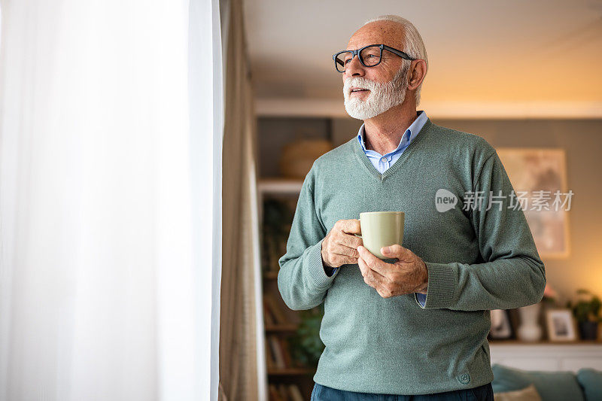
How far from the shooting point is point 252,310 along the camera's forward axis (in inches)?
112

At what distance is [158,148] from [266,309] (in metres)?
3.38

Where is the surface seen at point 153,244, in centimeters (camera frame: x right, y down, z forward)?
(-29, 8, 98)

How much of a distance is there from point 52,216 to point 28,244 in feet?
0.18

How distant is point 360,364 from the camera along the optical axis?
3.63ft

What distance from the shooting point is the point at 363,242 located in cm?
100

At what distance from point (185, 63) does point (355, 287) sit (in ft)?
2.08

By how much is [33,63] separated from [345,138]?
4003 millimetres

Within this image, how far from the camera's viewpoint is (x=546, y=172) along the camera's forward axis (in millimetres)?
4738

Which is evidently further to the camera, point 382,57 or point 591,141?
point 591,141

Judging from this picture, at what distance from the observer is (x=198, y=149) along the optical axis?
1.19 meters

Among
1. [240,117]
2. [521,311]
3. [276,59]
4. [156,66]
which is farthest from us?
[521,311]

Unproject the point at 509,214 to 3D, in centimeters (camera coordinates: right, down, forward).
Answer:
(46, 3, 112)

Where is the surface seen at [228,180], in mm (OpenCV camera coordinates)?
(-275, -74, 1912)

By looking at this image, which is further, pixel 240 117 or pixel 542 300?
pixel 542 300

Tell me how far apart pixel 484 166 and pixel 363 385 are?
0.56 meters

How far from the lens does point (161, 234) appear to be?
3.31ft

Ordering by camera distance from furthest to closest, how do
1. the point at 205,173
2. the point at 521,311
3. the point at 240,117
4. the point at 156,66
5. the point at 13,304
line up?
1. the point at 521,311
2. the point at 240,117
3. the point at 205,173
4. the point at 156,66
5. the point at 13,304

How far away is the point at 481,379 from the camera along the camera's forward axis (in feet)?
3.60

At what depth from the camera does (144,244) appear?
950 mm

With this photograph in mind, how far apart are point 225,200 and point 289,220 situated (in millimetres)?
2663

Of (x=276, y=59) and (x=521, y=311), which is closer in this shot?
(x=276, y=59)

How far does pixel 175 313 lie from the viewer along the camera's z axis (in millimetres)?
1049
